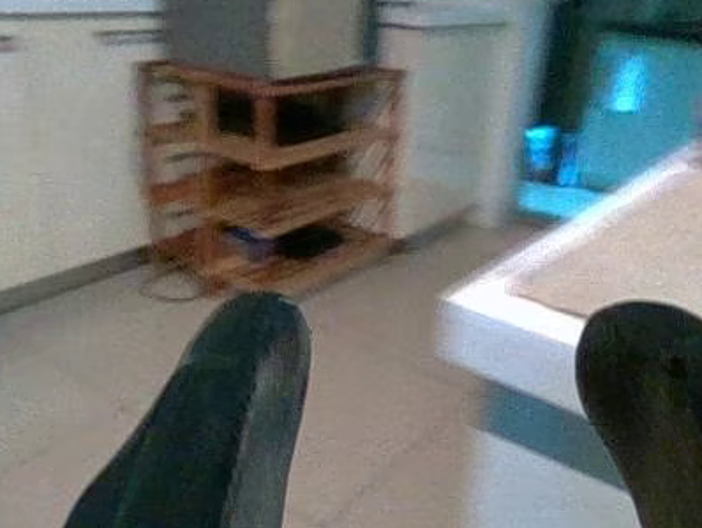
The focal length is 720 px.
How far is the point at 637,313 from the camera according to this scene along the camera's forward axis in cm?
9.0

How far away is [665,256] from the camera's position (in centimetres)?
39.7

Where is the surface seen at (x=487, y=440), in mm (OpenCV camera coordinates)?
(71, 92, 367)

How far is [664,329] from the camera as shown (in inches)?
3.30

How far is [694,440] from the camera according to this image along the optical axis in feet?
0.237

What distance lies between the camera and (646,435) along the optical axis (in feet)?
0.276

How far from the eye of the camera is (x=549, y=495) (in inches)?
13.86

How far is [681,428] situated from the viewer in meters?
0.075

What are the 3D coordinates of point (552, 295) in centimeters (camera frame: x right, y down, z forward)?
(9.8, 1.6, 34.1)

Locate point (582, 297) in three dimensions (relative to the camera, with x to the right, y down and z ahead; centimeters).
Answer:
(11.3, 1.6, 34.1)

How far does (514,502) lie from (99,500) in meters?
0.340

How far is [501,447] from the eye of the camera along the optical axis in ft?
1.189

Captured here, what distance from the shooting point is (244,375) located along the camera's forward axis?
0.246ft
